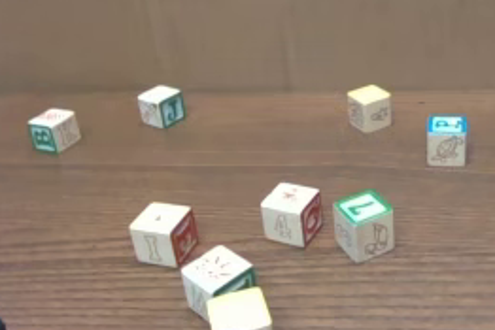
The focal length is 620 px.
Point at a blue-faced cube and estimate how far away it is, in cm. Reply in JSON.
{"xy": [444, 127], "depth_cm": 48.2}
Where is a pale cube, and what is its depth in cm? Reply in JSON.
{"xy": [240, 317], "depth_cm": 31.3}
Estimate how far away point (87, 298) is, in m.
0.380
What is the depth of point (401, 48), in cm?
61.4
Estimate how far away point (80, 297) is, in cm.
38.1
